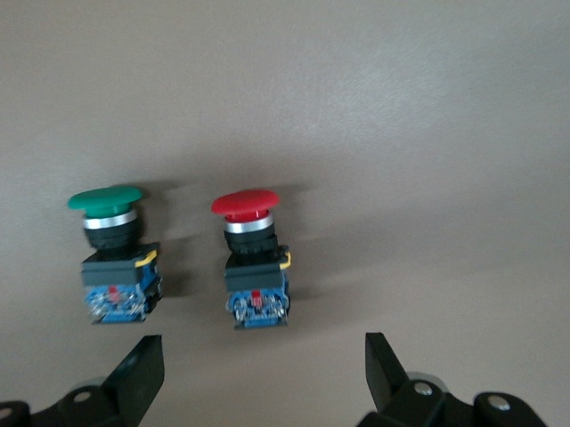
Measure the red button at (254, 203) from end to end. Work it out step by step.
Real span ≈ 3.8 cm
Edges: (215, 212), (279, 199)
Apparent span = sqrt((279 - 215)^2 + (212 - 199)^2) = 65 px
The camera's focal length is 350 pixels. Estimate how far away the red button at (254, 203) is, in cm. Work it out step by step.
Depth = focal length * real span / apparent span = 350 * 3.8 / 65 = 20.5 cm
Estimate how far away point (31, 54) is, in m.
0.20
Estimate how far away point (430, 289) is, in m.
0.23
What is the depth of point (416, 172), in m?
0.21
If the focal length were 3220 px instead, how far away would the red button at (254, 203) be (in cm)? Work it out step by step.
Depth = focal length * real span / apparent span = 3220 * 3.8 / 65 = 188.2 cm
